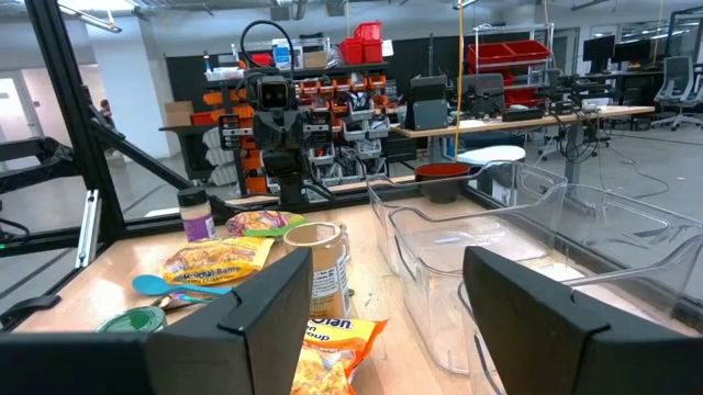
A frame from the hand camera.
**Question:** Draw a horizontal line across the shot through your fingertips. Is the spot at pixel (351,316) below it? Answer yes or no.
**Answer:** yes

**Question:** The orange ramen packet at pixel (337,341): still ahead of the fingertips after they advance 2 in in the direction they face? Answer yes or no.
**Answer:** yes

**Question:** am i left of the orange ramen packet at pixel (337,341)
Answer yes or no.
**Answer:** no

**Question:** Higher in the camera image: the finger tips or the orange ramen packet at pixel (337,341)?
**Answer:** the finger tips

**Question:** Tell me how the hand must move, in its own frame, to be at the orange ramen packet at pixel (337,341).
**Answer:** 1.0 in to the left; 6.5 in down; 5.7 in forward

